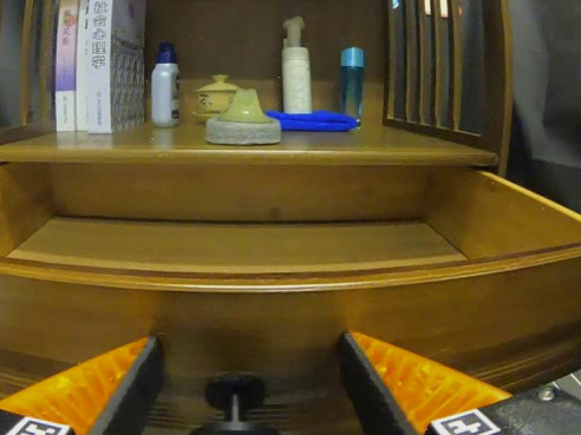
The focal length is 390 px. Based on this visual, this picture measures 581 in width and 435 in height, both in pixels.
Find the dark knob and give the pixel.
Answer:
(235, 416)

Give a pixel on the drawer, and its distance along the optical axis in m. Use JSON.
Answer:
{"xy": [233, 304], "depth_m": 0.146}

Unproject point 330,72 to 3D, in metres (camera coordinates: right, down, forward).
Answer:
(0.075, -0.290, 0.635)

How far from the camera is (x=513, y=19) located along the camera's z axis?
94.2cm

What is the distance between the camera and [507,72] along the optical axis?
0.329m

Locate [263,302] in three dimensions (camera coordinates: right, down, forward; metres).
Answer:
(-0.010, 0.038, 0.147)

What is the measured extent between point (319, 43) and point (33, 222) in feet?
1.830

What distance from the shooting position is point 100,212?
448 mm

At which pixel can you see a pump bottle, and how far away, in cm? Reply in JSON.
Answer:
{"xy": [296, 68], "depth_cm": 54.9}

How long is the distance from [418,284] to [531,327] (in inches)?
3.80

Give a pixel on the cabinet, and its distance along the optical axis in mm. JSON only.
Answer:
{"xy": [239, 11], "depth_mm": 574}

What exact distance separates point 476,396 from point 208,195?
0.399m

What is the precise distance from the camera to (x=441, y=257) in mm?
392

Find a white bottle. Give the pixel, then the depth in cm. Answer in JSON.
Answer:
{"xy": [165, 86], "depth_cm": 48.9}

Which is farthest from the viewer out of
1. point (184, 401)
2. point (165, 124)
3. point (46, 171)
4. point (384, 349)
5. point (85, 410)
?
point (165, 124)

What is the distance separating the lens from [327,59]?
62.6 cm

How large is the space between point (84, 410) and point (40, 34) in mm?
504

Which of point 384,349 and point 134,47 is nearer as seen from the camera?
point 384,349

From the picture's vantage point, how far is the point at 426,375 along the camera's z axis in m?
0.116

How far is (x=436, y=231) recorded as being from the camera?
458 mm

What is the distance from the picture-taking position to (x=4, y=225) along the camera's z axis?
0.324 m

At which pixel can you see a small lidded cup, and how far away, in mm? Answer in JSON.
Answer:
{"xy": [217, 93], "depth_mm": 512}

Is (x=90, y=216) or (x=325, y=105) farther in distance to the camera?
(x=325, y=105)
